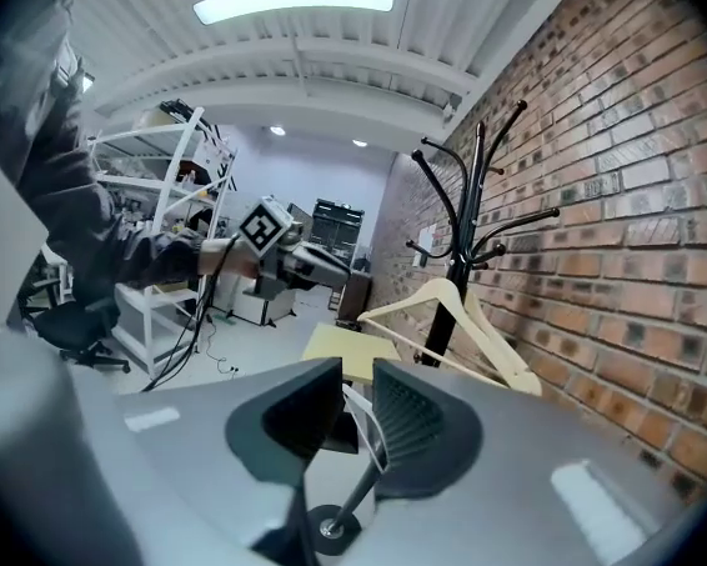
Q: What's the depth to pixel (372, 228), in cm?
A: approximately 425.2 centimeters
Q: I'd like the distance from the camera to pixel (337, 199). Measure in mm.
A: approximately 4173 millimeters
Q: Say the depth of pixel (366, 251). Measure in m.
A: approximately 4.345 meters
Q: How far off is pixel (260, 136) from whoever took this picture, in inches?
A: approximately 149.2 inches
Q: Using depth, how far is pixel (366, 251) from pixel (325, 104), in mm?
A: approximately 3246 millimeters
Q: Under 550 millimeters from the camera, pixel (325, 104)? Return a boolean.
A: false
